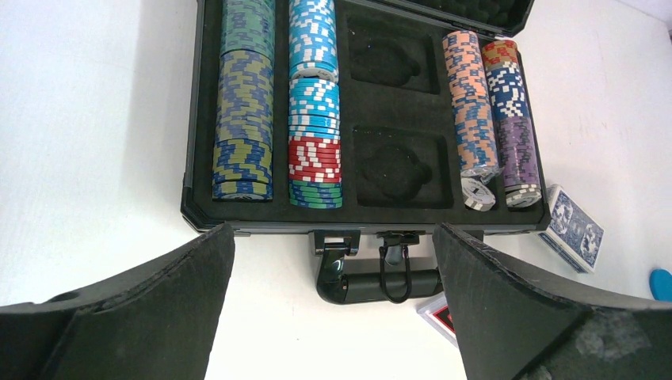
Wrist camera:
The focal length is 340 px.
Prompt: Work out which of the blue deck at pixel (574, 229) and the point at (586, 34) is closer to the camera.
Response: the blue deck at pixel (574, 229)

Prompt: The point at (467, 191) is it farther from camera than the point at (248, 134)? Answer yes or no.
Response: yes

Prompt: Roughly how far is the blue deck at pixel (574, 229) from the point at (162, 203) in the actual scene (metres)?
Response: approx. 0.432 m

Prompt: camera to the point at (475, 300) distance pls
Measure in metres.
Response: approx. 0.105 m

